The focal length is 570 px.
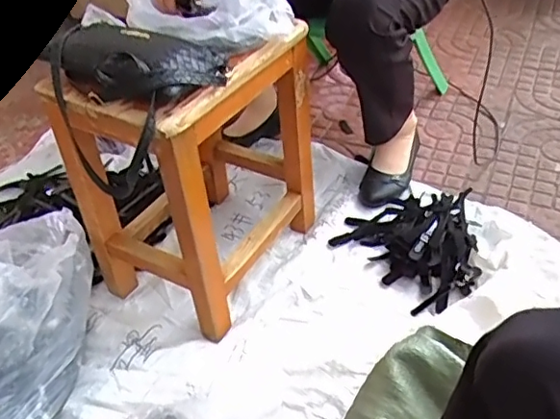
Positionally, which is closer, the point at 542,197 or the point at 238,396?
the point at 238,396

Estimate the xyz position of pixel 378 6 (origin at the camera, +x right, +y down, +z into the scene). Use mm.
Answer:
(137, -284, 801)

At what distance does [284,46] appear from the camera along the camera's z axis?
775 millimetres

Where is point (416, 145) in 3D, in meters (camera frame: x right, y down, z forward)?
(0.269, -0.126, 1.133)

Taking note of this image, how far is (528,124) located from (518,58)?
0.298 meters

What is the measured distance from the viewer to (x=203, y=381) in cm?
77.9

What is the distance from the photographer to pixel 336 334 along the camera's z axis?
843 mm

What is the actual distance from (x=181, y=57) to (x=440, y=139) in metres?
0.733

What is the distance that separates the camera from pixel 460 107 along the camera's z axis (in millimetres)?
1319

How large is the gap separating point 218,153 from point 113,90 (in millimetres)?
380

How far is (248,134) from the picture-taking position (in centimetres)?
121.3

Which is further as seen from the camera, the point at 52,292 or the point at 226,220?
the point at 226,220

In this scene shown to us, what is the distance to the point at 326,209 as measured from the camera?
3.571ft

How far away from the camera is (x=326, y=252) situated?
3.253ft

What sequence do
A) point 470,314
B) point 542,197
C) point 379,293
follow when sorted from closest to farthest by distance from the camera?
point 470,314
point 379,293
point 542,197

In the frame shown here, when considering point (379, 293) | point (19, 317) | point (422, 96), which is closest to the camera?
point (19, 317)

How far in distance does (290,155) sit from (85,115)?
362 millimetres

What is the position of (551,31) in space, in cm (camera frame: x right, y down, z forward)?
(74.5, -48.9, 157.4)

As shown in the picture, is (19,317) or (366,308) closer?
(19,317)

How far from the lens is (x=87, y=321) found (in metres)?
0.860

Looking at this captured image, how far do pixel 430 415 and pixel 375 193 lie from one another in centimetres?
49.4

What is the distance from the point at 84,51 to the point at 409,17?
1.657ft

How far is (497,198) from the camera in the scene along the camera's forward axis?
108.8 centimetres
